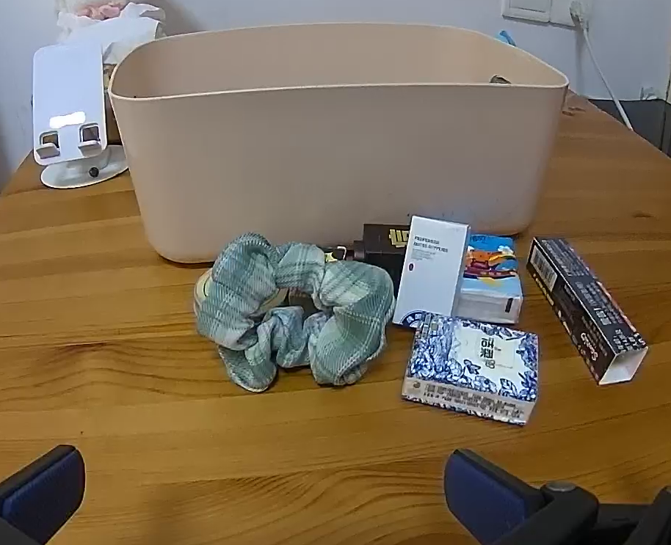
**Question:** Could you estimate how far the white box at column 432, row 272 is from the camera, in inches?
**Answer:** 11.6

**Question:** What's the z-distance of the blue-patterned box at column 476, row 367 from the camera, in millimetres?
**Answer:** 252

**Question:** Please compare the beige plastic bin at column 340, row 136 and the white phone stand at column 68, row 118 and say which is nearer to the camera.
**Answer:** beige plastic bin

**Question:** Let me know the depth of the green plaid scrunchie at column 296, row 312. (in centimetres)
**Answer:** 26.8

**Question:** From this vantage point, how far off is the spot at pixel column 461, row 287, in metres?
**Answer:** 0.300

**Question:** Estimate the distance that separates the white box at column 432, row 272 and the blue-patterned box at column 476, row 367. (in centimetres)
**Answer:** 6.3

